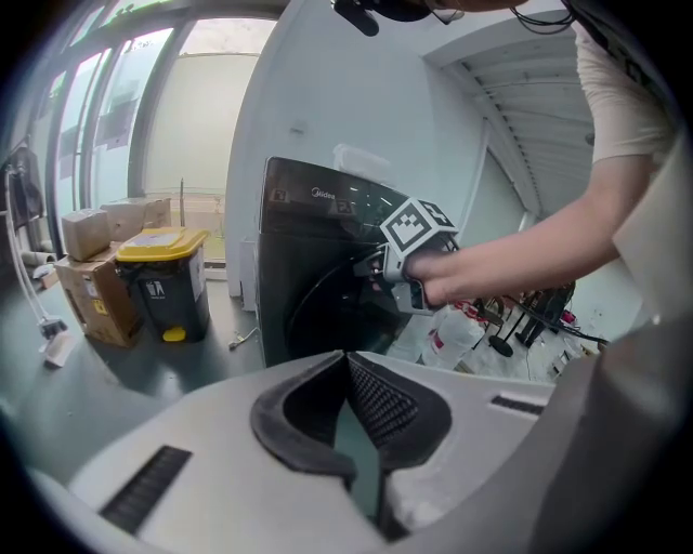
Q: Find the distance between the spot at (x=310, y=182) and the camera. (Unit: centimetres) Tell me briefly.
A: 26.6 centimeters, roughly.
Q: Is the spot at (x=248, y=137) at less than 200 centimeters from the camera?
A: Yes.
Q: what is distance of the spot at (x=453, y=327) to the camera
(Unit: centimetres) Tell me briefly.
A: 93.4 centimeters or so.
